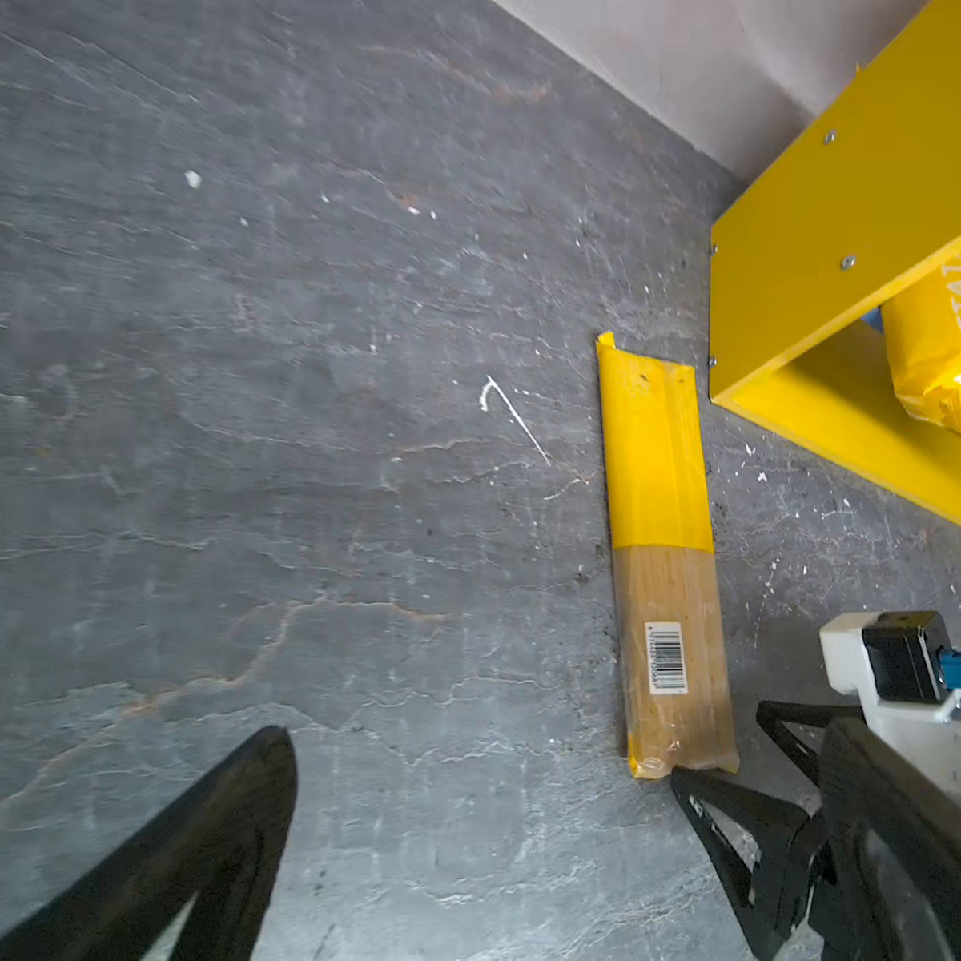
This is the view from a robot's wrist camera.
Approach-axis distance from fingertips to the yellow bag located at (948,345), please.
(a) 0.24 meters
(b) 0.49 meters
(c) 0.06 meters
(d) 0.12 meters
a
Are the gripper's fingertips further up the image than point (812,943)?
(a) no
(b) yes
b
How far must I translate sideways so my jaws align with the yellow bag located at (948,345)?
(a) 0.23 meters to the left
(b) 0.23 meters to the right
b
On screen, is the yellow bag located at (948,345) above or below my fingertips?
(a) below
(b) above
b
